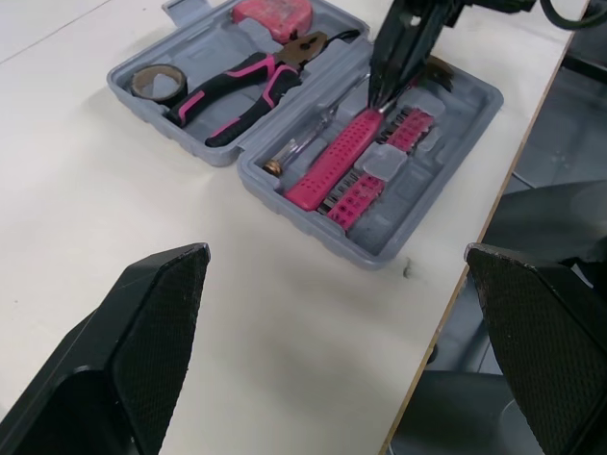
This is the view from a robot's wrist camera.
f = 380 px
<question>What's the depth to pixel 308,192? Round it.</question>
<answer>~24 centimetres</answer>
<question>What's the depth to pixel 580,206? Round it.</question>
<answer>~38 centimetres</answer>
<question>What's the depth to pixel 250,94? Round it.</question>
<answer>~29 centimetres</answer>
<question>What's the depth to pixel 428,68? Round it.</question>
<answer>~31 centimetres</answer>
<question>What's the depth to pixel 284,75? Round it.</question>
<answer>~30 centimetres</answer>
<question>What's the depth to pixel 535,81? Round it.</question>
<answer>~35 centimetres</answer>
